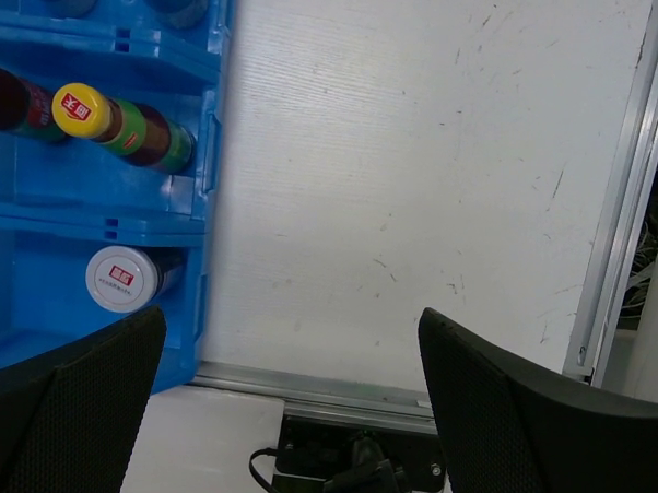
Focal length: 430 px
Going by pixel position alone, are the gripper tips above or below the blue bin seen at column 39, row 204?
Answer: Below
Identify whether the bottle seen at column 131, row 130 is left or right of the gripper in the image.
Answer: Left
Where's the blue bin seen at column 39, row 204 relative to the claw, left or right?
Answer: Left
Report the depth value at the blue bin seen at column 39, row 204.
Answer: 38.0 centimeters
